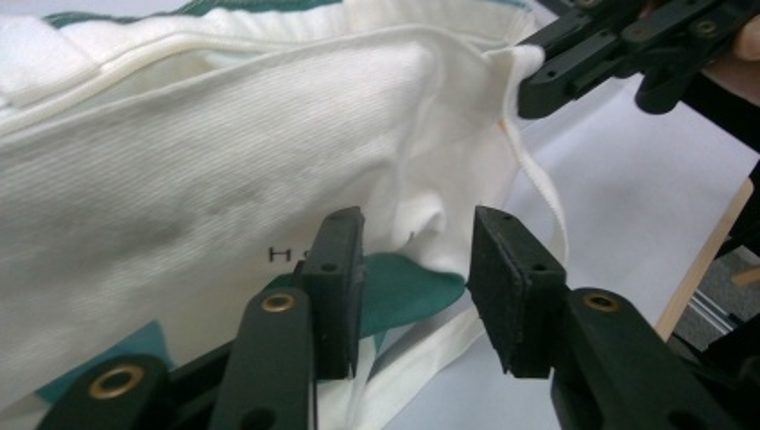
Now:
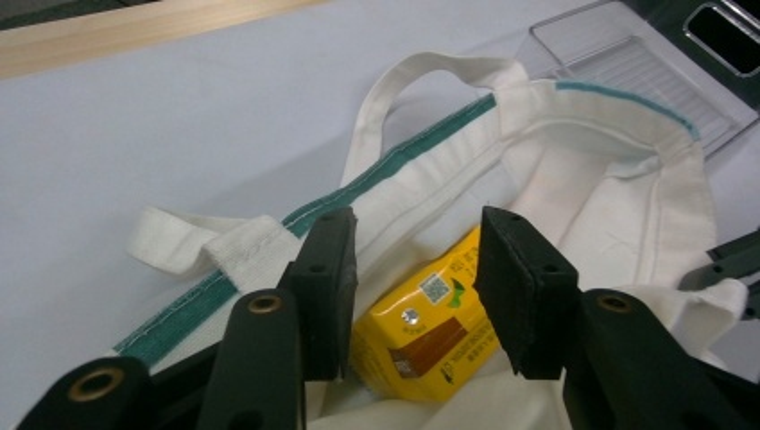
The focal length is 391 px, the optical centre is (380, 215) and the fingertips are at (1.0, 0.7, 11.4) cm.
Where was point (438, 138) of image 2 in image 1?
[268, 8]
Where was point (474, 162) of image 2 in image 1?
[313, 43]
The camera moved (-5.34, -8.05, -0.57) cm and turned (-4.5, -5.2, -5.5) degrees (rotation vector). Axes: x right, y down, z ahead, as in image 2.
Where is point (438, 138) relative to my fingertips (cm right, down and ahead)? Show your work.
Same point in image 1: (268, 8)
Lens distortion: small
With the camera's turn undone = (268, 8) rotated by (4.5, 5.2, 5.5) degrees = (323, -37)
Shift in y = -37 − 138 = -175 px
Pixels from centre = -37 − 215 = -252 px
Depth = (focal length × move down − pixels from centre × move ahead) / shift = (391 × (-8.05) − (-252) × (-0.57)) / (-175) = (-3147.55 − 143.64) / (-175) = -3291.19 / (-175) = 18.8 cm
Right of the camera = (x − centre x) × depth / focal length = (438 − 380) × 18.8 / 391 = 2.8 cm
Down from the camera = (y − centre y) × depth / focal length = (138 − 215) × 18.8 / 391 = -3.7 cm
From the fingertips = (right, down, depth) − fingertips = (2.8, -3.7, 18.8) − (1.0, 0.7, 11.4) = (1.8, -4.4, 7.4) cm
Between the fingers? no
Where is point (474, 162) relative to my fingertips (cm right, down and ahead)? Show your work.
Same point in image 1: (313, 43)
Lens distortion: small
With the camera's turn undone = (313, 43) rotated by (4.5, 5.2, 5.5) degrees = (366, 3)
Shift in y = 3 − 162 = -159 px
Pixels from centre = 3 − 215 = -212 px
Depth = (focal length × move down − pixels from centre × move ahead) / shift = (391 × (-8.05) − (-212) × (-0.57)) / (-159) = (-3147.55 − 120.84) / (-159) = -3268.39 / (-159) = 20.6 cm
Right of the camera = (x − centre x) × depth / focal length = (474 − 380) × 20.6 / 391 = 5.0 cm
Down from the camera = (y − centre y) × depth / focal length = (162 − 215) × 20.6 / 391 = -2.8 cm
From the fingertips = (right, down, depth) − fingertips = (5.0, -2.8, 20.6) − (1.0, 0.7, 11.4) = (4.0, -3.5, 9.2) cm
Between the fingers? no
